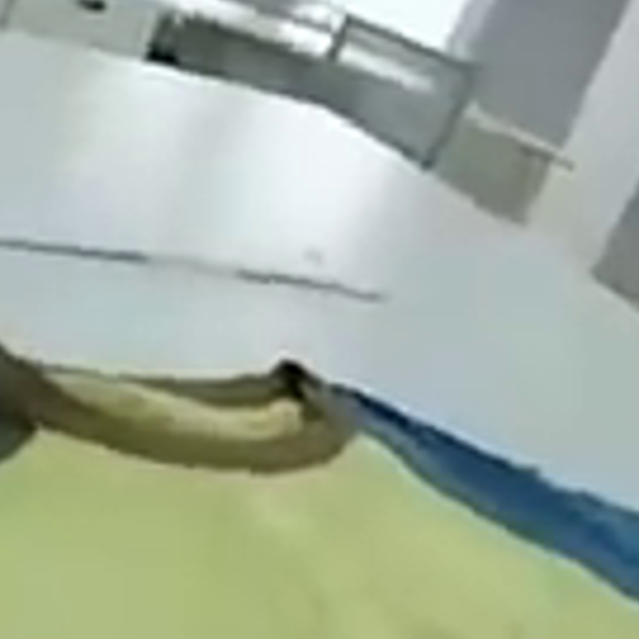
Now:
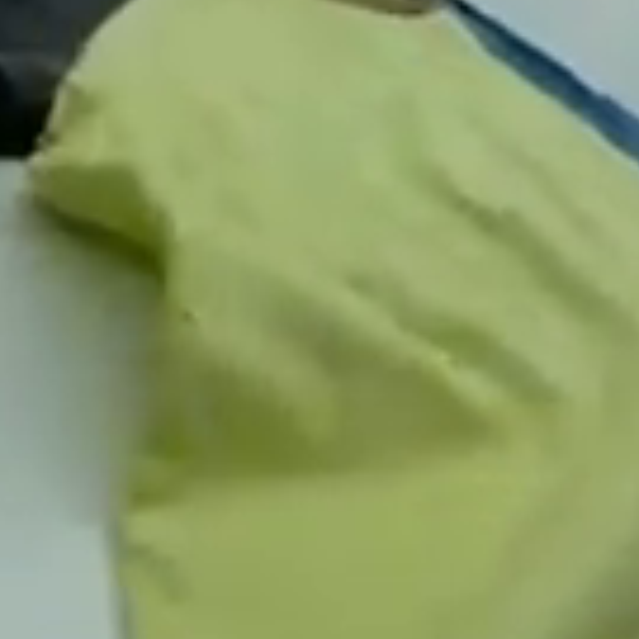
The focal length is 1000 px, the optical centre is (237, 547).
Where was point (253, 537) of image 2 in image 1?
out of view
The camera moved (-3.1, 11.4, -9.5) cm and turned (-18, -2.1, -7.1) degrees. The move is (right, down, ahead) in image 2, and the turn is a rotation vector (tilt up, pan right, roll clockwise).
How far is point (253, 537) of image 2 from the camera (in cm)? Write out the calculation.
Match in image 1: out of view, so can't triangulate
Estimated depth ≈ 18.1 cm
